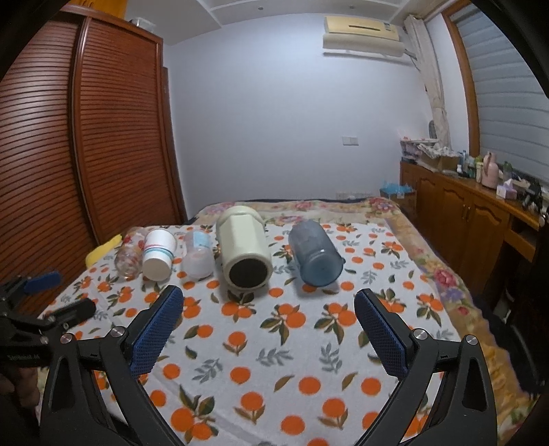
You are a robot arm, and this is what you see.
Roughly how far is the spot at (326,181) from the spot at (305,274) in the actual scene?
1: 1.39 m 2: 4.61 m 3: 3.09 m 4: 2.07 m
4
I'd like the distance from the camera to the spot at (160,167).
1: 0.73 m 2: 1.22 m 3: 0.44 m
2
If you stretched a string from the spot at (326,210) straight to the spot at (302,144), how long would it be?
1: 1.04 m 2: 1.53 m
1
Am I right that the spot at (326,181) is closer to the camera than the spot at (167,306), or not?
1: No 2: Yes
1
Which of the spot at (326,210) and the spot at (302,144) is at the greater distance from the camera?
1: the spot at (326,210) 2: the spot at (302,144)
2
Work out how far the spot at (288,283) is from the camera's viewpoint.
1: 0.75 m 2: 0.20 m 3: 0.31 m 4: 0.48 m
3
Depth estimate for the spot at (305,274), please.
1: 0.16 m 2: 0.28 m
2
